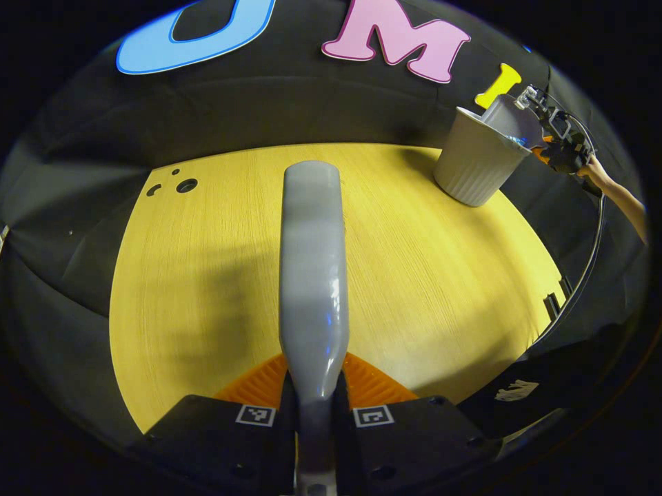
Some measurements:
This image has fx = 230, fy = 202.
How much farther away does the spot at pixel [212, 185] sit than the broom at [314, 275]? By about 30.3cm.
How much farther away does the spot at pixel [188, 130] sit than the spot at pixel [163, 357]? By about 16.1cm.
How much farther away does the spot at pixel [421, 377] sit than the spot at pixel [263, 412]? By about 18.4cm.
Is distance camera to the spot at pixel [234, 218] smaller than 50cm? (yes/no) Yes
How far is the spot at pixel [321, 397] from me, looking through this camera? Around 8.6cm.
how far is the broom at [314, 275] from the spot at pixel [234, 218] in real life Looks like 31.4cm.
